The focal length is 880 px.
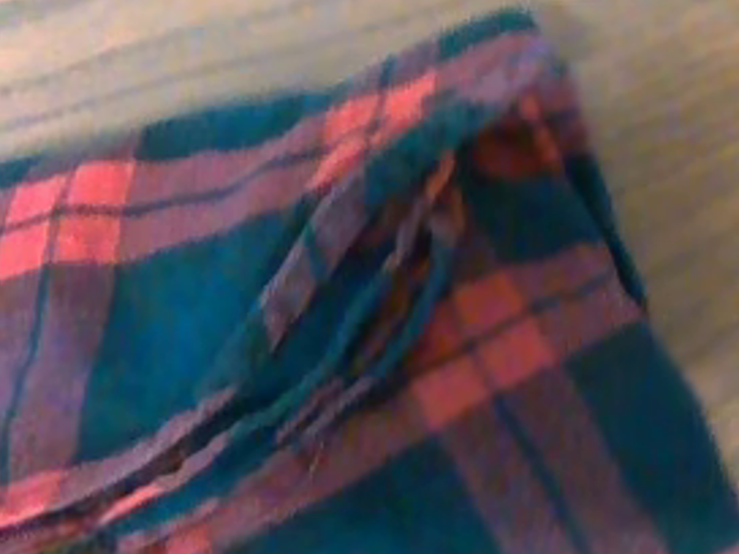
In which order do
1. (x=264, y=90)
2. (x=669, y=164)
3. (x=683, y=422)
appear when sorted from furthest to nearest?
(x=264, y=90)
(x=669, y=164)
(x=683, y=422)

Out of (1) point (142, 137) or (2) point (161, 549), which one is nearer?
(2) point (161, 549)

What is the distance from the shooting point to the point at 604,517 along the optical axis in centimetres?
16.1

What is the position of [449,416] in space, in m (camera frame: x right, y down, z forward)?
(0.016, 0.028, 0.175)

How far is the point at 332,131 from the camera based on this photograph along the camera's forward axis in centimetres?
21.2

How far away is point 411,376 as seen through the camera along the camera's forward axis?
0.18m

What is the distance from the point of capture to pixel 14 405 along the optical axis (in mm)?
205

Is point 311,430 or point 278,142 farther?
point 278,142

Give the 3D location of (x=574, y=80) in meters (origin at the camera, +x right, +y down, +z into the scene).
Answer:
(0.058, -0.056, 0.244)

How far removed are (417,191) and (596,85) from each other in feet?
0.26

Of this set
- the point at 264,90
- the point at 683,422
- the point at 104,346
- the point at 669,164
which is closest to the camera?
the point at 683,422

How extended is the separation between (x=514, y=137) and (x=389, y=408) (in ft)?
0.25

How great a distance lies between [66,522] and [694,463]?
125 mm

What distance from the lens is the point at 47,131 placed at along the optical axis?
0.904 feet

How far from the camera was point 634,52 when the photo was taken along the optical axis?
0.24 meters

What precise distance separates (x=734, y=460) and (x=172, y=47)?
198 mm

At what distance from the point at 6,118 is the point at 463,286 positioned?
0.16 m

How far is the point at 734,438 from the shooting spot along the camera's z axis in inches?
7.93

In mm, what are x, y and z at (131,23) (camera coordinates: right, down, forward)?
(-68, -76, 284)

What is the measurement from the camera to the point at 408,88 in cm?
20.9

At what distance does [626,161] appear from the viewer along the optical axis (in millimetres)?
232

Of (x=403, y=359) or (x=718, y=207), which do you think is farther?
(x=718, y=207)

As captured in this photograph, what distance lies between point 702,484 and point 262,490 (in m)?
0.09
